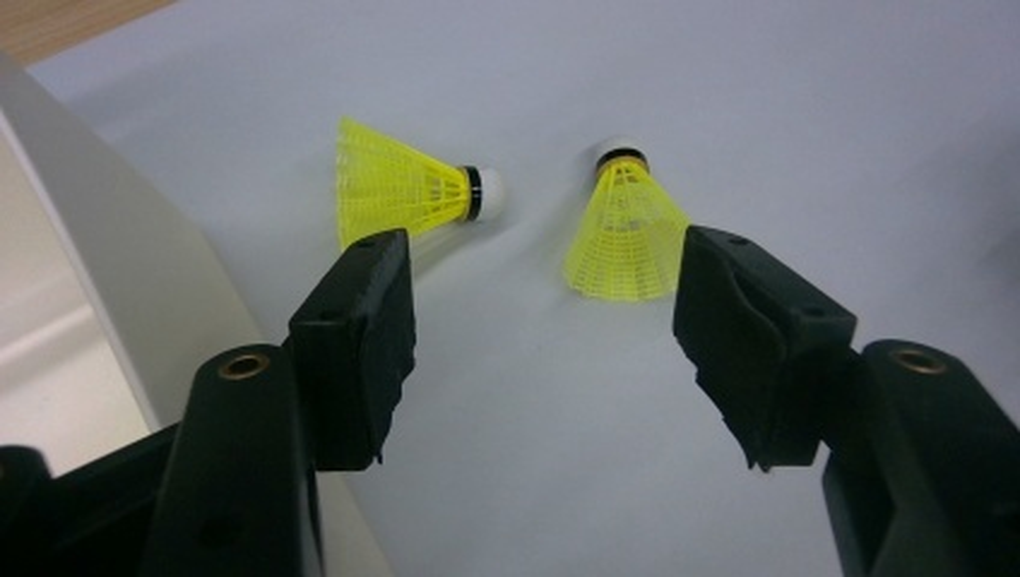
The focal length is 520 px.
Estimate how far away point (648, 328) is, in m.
0.265
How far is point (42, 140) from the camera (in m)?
0.115
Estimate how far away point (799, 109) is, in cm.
31.4
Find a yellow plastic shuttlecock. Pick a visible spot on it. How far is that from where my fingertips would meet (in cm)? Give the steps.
Where the fingertips would meet: at (533, 266), depth: about 10.8 cm
Yellow plastic shuttlecock: at (621, 268), depth: about 25.9 cm
Ahead = object depth - fingertip depth = 25.9 - 10.8 = 15.1 cm
Right of the fingertips: about 5.0 cm
Down from the fingertips: about -0.6 cm
Distance = sqrt(ahead^2 + right^2 + down^2) = sqrt(15.1^2 + 5.0^2 + (-0.6)^2) = 15.9 cm
